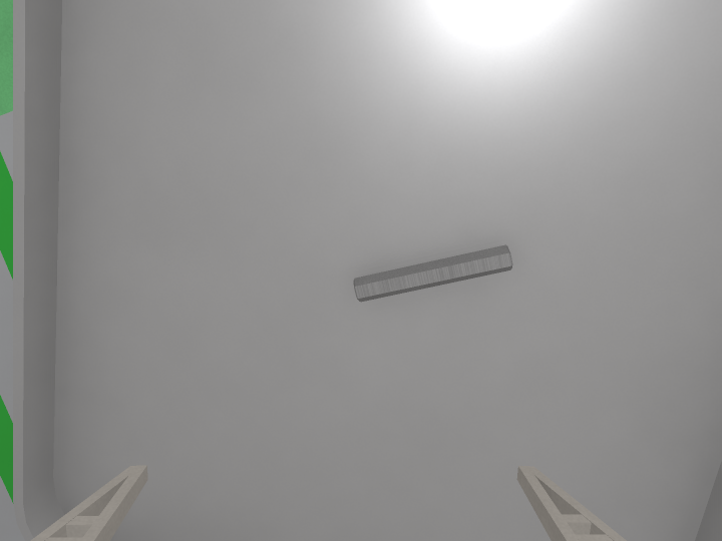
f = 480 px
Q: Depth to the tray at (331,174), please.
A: 7.0 inches.
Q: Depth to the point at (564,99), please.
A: 6.5 inches.
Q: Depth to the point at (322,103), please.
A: 6.8 inches.
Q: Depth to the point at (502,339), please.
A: 7.2 inches.
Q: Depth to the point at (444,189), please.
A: 6.8 inches.
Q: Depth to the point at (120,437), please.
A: 8.2 inches.
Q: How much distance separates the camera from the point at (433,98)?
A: 6.6 inches.
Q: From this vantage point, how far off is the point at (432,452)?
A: 7.6 inches.
